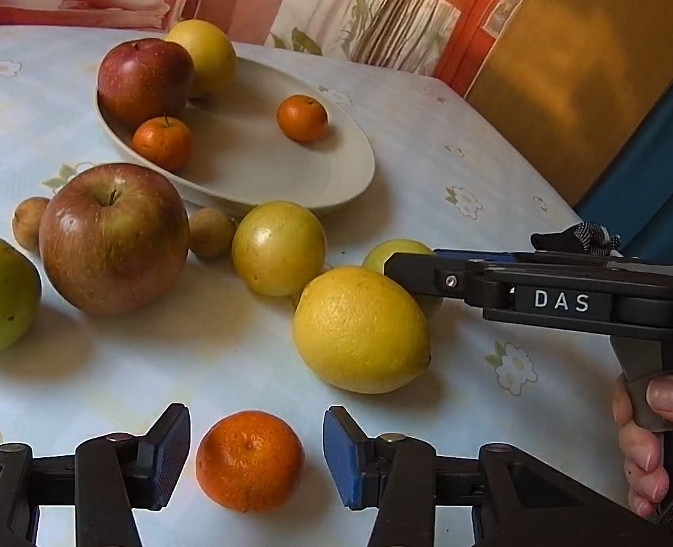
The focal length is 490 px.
<question>What distance is pixel (x=509, y=191) from the camera at (centimetres)?</question>
<answer>~48.8 cm</answer>
<question>farther from camera: pixel (x=348, y=514) or pixel (x=597, y=283)?</question>
<answer>pixel (x=348, y=514)</answer>
<question>the depth at pixel (x=544, y=443) (centimetres)?</question>
<answer>~26.9 cm</answer>
<question>From this vantage point, how far off is pixel (x=88, y=69) (centimetres)?</question>
<answer>~32.7 cm</answer>
